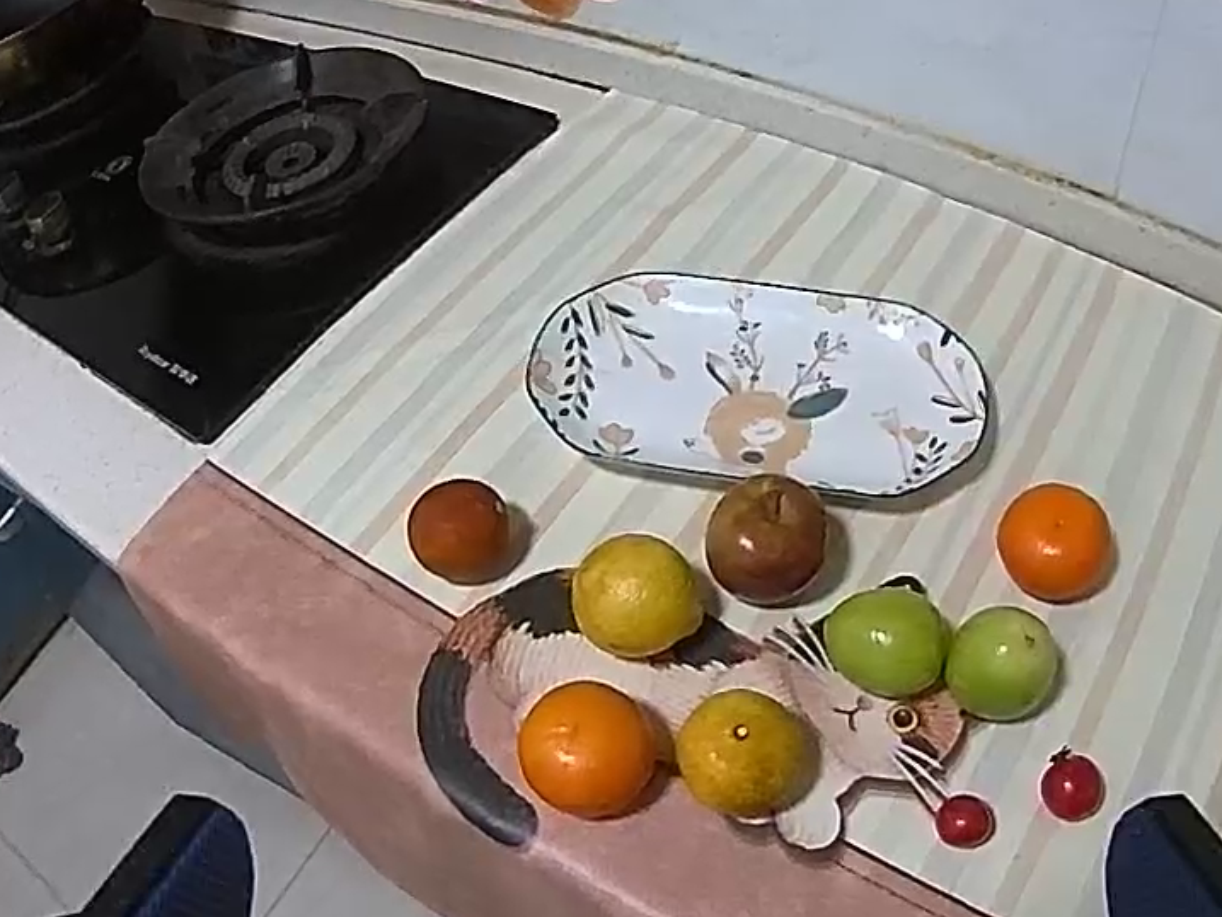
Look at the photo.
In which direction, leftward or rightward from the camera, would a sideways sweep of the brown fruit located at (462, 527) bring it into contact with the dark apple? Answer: Rightward
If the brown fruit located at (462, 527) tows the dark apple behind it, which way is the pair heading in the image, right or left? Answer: Left
